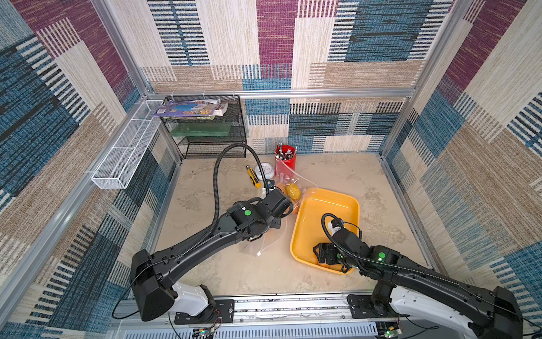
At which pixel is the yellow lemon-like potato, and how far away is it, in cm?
(293, 191), 95.6 cm
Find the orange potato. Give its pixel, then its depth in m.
(281, 185), 0.984 m
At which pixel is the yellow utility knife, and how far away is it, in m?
(253, 178), 1.102 m
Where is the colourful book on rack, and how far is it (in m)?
(200, 108), 0.831 m
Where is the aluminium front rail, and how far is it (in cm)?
(264, 316), 74.4 cm
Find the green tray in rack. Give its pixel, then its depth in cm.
(203, 129), 99.9 cm
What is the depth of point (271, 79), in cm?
92.2
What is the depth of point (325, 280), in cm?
81.3
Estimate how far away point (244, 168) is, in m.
1.170
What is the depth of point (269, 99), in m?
1.005
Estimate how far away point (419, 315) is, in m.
0.582
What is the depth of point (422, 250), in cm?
90.6
